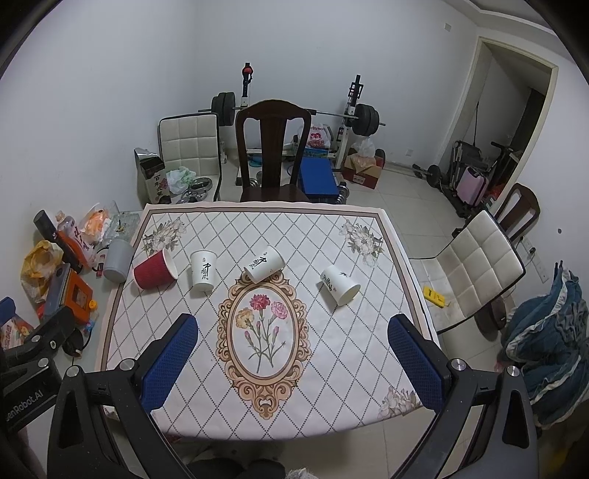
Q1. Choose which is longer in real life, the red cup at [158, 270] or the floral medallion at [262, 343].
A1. the floral medallion

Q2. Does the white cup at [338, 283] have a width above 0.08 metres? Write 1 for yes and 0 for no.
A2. 0

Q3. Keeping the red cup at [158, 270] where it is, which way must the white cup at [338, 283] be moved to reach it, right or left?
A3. left

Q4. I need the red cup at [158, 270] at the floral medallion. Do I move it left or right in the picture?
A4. right

